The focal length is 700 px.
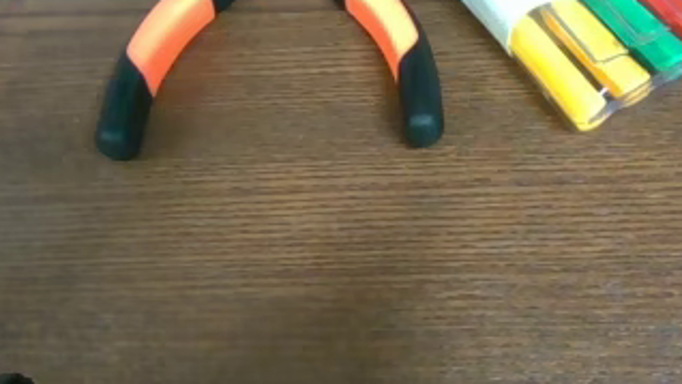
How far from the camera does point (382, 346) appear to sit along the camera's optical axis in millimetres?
191

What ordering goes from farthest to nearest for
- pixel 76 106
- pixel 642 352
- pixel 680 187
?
1. pixel 76 106
2. pixel 680 187
3. pixel 642 352

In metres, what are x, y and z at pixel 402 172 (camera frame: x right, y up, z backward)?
(0.019, 0.006, -0.215)

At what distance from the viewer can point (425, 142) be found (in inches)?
8.36

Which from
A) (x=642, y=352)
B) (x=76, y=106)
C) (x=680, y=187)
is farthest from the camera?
(x=76, y=106)

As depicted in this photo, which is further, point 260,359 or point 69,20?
point 69,20

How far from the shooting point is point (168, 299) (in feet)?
0.66

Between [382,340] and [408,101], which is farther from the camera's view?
[408,101]

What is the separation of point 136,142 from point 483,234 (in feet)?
0.36

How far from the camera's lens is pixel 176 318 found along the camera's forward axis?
199 mm

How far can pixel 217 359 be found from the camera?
19.3 cm

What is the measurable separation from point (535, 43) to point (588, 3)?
2.2 centimetres

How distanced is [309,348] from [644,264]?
0.318 feet

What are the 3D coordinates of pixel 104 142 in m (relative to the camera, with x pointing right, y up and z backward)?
(-0.073, 0.015, -0.216)

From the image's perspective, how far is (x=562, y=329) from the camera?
18.9 centimetres

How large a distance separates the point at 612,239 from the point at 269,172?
0.10m

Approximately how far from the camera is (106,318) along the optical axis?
0.20 m

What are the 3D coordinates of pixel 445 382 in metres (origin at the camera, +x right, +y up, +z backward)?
(0.028, -0.050, -0.185)

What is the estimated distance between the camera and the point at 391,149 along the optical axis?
219 mm

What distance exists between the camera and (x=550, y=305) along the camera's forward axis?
0.630ft

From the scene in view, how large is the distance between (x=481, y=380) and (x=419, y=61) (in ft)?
0.32

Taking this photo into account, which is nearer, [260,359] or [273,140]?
[260,359]

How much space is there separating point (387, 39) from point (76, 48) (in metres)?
0.11
